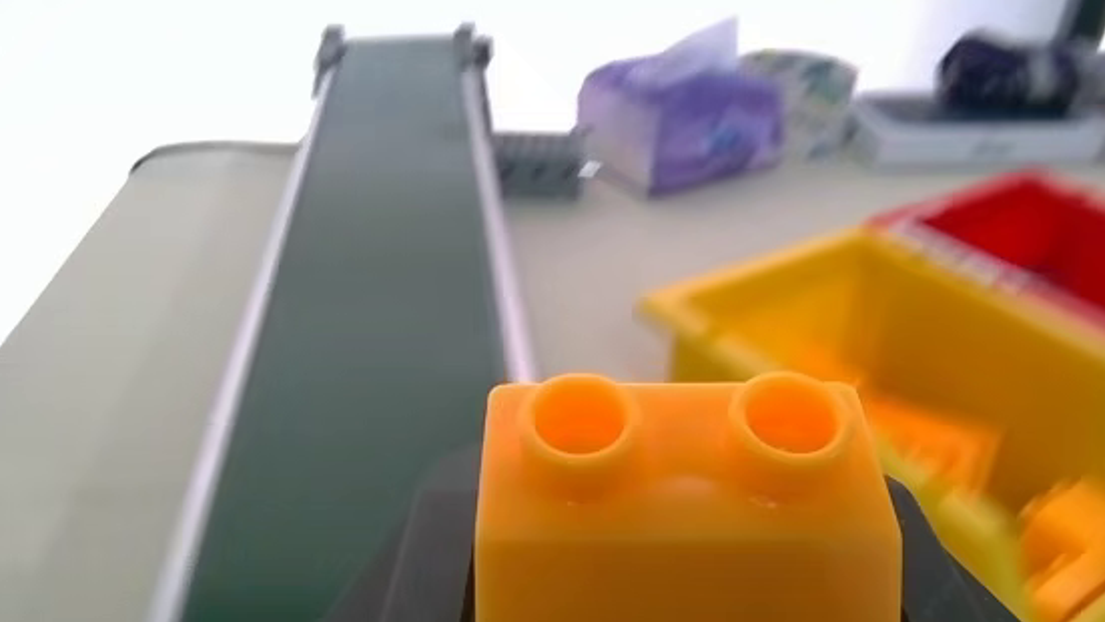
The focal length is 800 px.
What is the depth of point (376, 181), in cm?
37.3
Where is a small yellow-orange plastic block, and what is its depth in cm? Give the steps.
Location: (690, 542)
Edges: (475, 616), (899, 612)
Apparent size = sqrt((899 - 475)**2 + (616 - 612)**2) = 424 px
Real size ~ 3.3 cm
Distance from the camera = focal length * real size / apparent size = 800 * 3.3 / 424 = 6.2 cm
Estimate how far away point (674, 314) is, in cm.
26.6
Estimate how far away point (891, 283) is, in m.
0.314
